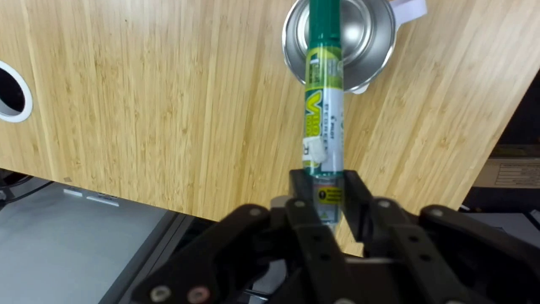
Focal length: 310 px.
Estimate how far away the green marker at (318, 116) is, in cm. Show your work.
Actual size ≈ 2.2 cm
Opposite edges: (304, 116), (343, 116)
Size in the image = 343 − 304 = 39 px
Distance = focal length × actual size / size in the image = 310 × 2.2 / 39 = 17.5 cm
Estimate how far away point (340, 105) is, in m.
0.178
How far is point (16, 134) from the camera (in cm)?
48.7
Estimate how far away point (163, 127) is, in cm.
43.8
